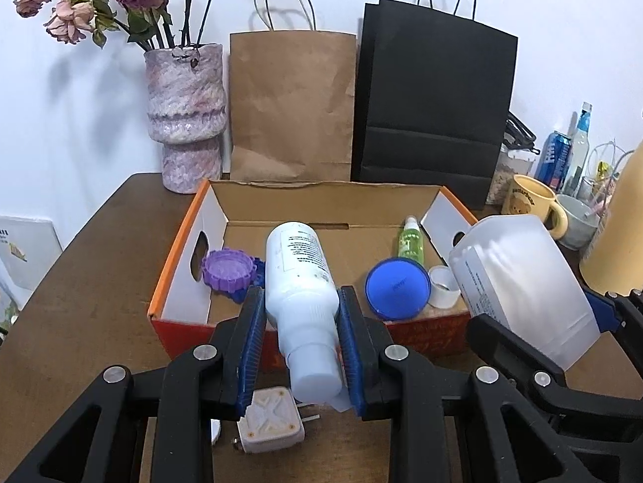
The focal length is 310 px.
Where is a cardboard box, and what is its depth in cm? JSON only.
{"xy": [355, 219], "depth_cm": 41.9}
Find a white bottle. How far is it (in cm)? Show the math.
Location: (303, 302)
Edges: (267, 314), (337, 311)
Size in pixels = √((337 − 267)² + (314 − 311)²) = 70 px
Actual size ≈ 2.5 cm
Depth = focal length × actual size ÷ size in pixels = 310 × 2.5 ÷ 70 = 11.1 cm
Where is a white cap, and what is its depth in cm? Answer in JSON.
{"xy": [314, 367], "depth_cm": 7.6}
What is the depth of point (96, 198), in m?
0.607
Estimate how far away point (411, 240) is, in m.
0.351
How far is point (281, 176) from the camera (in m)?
0.503
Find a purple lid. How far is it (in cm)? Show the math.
Location: (228, 271)
Edges: (201, 266), (254, 275)
Size in pixels = √((254 − 201)² + (275 − 266)²) = 54 px
Actual size ≈ 5.2 cm
Depth = focal length × actual size ÷ size in pixels = 310 × 5.2 ÷ 54 = 29.9 cm
